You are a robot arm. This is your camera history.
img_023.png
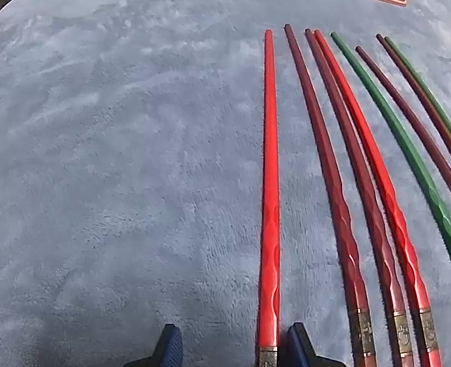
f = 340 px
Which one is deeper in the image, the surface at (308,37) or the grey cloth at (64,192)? The surface at (308,37).
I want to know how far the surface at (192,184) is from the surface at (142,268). About 4 cm.
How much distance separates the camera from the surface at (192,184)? About 15 cm.
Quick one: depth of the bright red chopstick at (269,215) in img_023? About 14 cm.
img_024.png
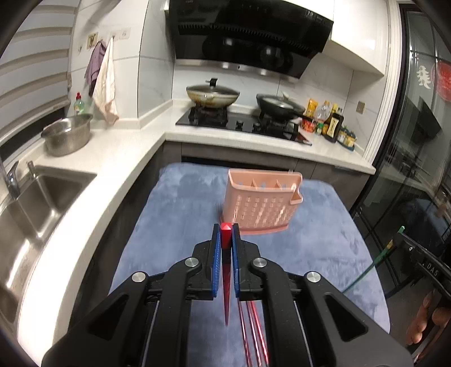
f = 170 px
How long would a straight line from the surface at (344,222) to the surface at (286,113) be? About 67 cm.
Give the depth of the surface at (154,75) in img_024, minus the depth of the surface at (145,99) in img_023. 57 cm.
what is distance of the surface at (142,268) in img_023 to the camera About 13 cm.
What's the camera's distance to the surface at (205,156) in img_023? About 16 cm.
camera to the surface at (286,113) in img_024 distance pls About 89 cm.
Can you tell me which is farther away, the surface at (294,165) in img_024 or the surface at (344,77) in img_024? The surface at (344,77) in img_024.
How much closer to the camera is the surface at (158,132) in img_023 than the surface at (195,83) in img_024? 95 cm.
